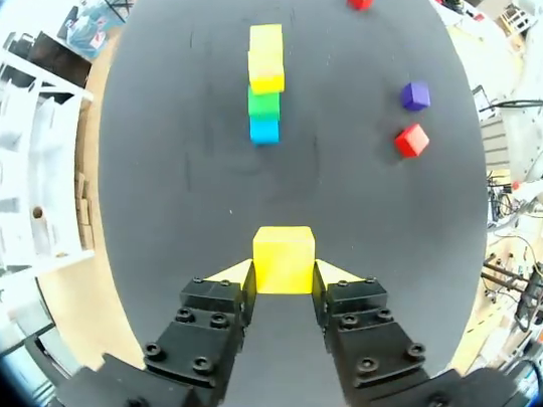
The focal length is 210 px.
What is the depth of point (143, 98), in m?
0.26
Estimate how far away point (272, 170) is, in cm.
25.3
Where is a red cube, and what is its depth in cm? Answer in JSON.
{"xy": [410, 143], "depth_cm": 22.3}
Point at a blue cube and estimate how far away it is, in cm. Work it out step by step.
Location: (263, 130)
Endpoints: (250, 131), (279, 131)
Apparent size = 279 - 250 = 29 px
True size: about 3.1 cm
Distance = focal length * true size / apparent size = 210 * 3.1 / 29 = 22.4 cm
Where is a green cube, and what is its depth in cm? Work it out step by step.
Location: (263, 105)
Endpoints: (248, 103), (279, 103)
Apparent size = 279 - 248 = 31 px
True size: about 3.0 cm
Distance = focal length * true size / apparent size = 210 * 3.0 / 31 = 20.3 cm
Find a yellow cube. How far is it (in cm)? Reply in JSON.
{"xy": [275, 277], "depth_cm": 9.7}
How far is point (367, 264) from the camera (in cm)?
25.0
